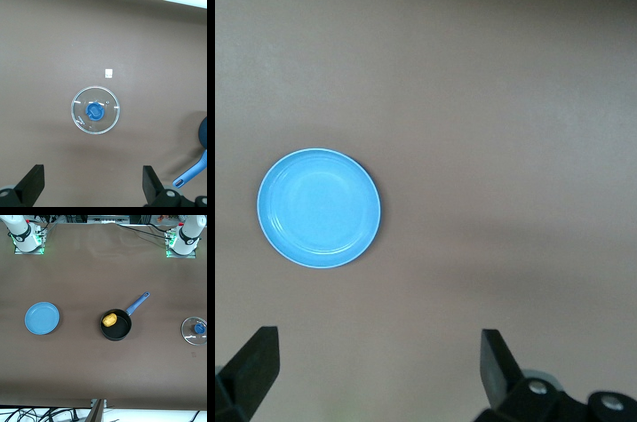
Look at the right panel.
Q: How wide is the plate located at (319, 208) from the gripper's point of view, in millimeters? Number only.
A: 200
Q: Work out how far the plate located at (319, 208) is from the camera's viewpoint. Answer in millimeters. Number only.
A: 565
